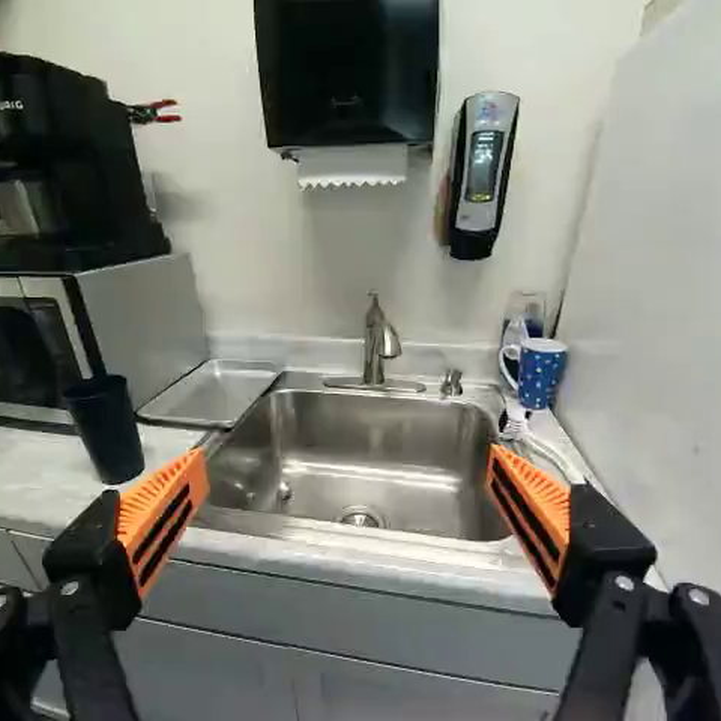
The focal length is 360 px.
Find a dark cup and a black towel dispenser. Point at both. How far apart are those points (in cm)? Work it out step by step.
Dark cup: pixel (98, 401), depth ≈ 53.6 cm
Black towel dispenser: pixel (349, 66), depth ≈ 56.4 cm
Offset across the image ≈ 65.1 cm
Depth offset = 56.4 - 53.6 = 2.8 cm
Total distance = √(offset across the image² + depth offset²) = √(65.1² + 2.8²) = 65.2 cm
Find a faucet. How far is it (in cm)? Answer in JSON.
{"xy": [376, 353], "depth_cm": 85.5}
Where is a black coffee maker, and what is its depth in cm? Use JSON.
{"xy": [54, 188], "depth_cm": 67.5}
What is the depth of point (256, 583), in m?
0.500
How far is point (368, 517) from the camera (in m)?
0.806
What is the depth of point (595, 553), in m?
0.110
